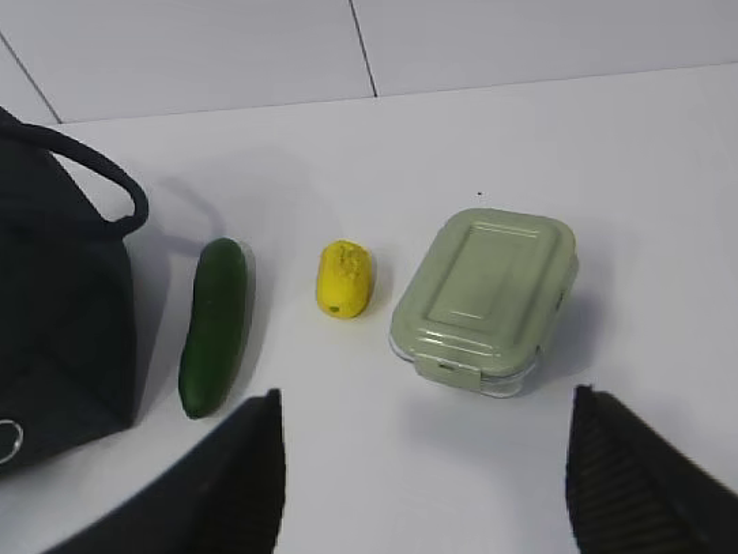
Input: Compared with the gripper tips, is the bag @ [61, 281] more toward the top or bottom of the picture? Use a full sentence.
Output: The bag @ [61, 281] is closer to the top edge than the gripper tips.
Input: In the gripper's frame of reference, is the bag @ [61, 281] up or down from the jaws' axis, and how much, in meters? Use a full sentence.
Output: In gripper coordinates, the vertical correction needed to align with the bag @ [61, 281] is 0.098 meters down.
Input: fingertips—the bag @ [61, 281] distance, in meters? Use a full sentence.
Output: The bag @ [61, 281] sits 0.399 meters from the gripper's fingertips.
